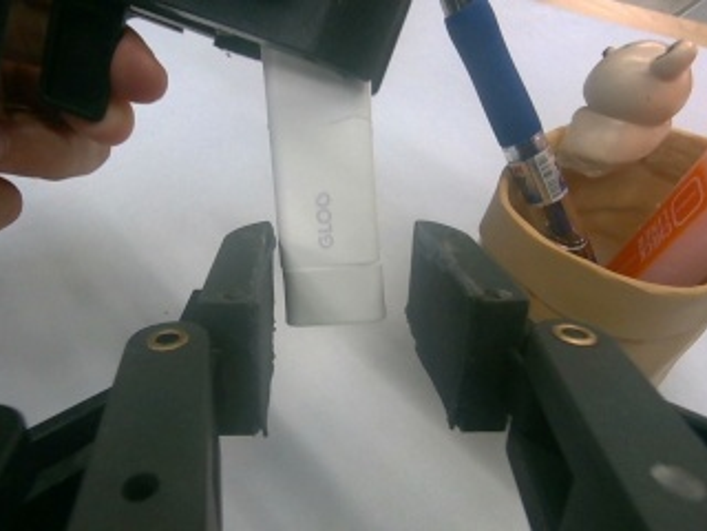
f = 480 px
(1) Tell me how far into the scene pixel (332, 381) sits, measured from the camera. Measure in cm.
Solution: 18.2 cm
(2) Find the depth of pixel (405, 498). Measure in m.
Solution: 0.155 m
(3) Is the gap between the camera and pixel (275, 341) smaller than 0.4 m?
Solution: yep
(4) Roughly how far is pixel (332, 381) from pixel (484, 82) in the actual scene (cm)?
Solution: 11.4 cm
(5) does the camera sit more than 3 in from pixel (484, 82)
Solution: yep
